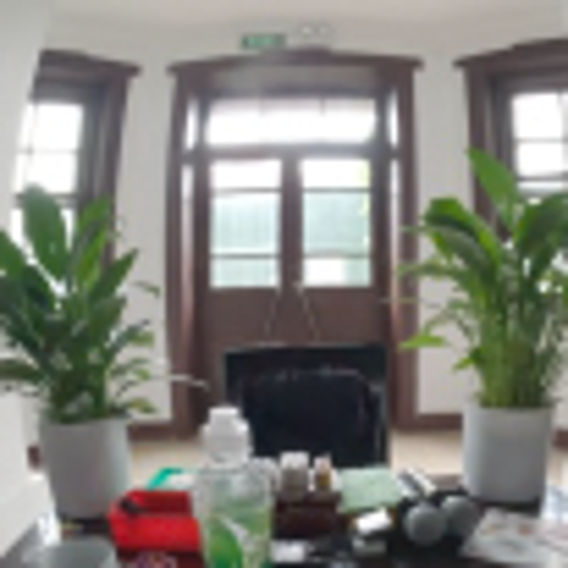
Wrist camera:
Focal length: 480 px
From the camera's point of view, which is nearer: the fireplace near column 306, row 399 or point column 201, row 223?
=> fireplace near column 306, row 399
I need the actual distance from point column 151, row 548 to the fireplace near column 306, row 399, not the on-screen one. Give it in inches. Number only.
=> 25.3
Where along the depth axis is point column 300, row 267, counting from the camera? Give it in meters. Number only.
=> 3.847
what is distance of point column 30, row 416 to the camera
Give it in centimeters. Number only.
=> 345.4
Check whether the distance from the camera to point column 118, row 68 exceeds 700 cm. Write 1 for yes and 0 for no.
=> 0
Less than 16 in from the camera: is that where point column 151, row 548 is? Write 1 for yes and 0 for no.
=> 0
